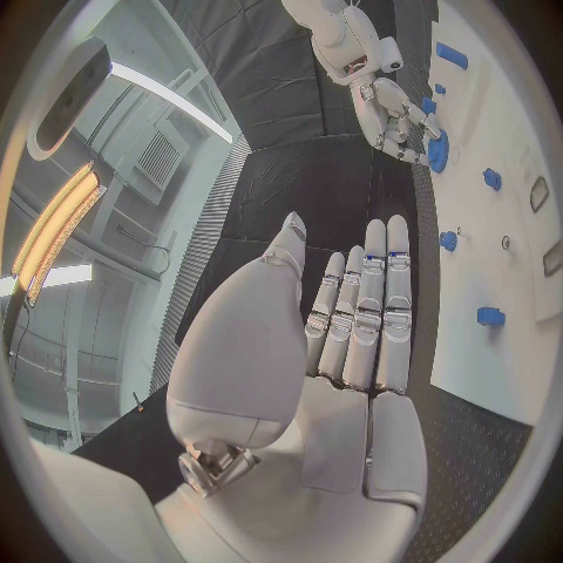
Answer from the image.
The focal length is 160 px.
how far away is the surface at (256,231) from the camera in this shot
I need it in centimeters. 100.1cm
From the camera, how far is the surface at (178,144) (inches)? 63.0in
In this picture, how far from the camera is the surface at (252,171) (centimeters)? 114.5cm
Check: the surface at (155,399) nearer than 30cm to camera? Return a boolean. false
